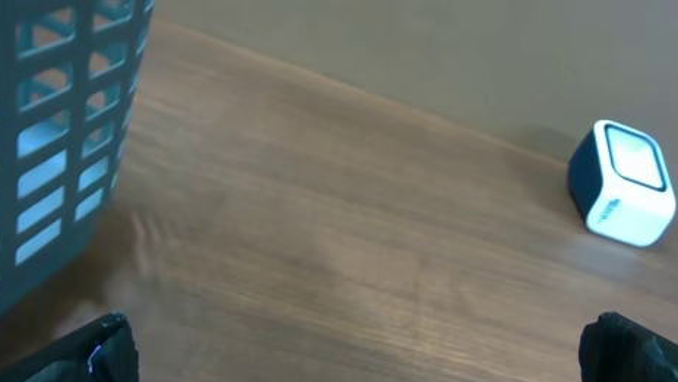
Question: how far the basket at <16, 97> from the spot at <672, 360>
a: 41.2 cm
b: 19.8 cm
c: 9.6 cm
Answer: b

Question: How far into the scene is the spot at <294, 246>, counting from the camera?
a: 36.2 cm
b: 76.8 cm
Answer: a

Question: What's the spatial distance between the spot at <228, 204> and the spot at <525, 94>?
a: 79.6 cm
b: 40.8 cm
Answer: b

